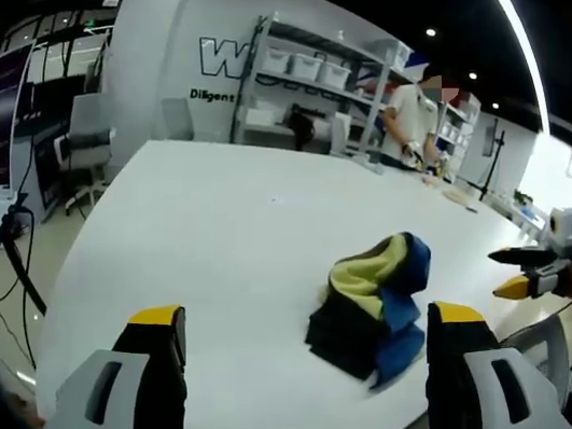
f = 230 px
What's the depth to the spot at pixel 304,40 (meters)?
Looks like 2.087 m.
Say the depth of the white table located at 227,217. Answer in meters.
Maybe 0.513 m.
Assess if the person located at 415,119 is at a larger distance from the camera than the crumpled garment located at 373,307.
yes
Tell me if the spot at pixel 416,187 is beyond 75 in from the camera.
no
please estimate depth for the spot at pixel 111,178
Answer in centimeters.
199.9 cm from the camera.
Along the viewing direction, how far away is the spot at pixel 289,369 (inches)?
9.3 in from the camera.
